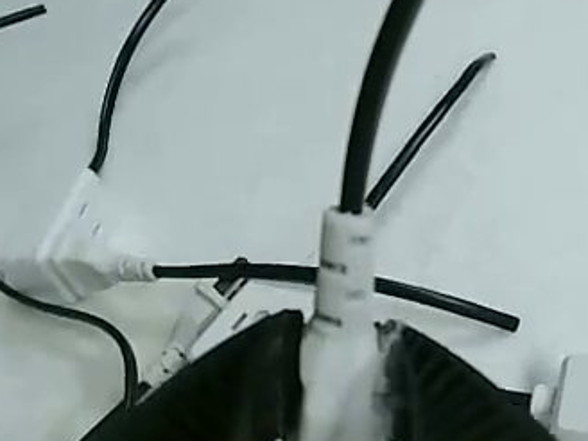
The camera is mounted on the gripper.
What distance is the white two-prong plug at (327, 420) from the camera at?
12.6 centimetres
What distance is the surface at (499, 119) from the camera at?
30.9 centimetres
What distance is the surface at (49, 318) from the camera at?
31.4 centimetres
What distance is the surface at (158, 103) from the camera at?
36.8 centimetres
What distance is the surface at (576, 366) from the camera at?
22.6 centimetres
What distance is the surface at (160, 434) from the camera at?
10.4 centimetres
